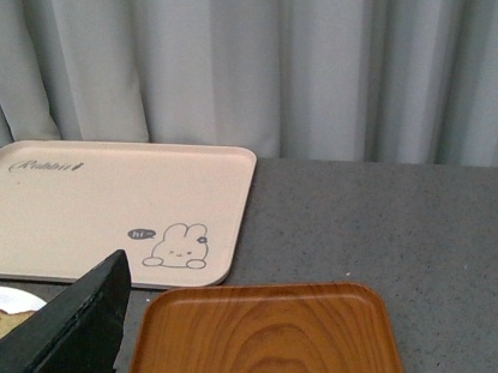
Operator: Lateral shift needed to align the end effector with the orange tray @ (275, 359)? Reply in plain English.
Robot: Measured left/right from the fingertips, the orange tray @ (275, 359) sits 1.1cm left.
Operator: Suppose you drive the end effector forward by 40cm. Would you still come up short of the orange tray @ (275, 359)? Write 1 for yes and 0 for no.
Robot: 0
Operator: wrist camera: gripper needs up or down to point at the orange tray @ (275, 359)? Reply in plain English.
Robot: For pointing at the orange tray @ (275, 359), the required shift in the wrist image is down.
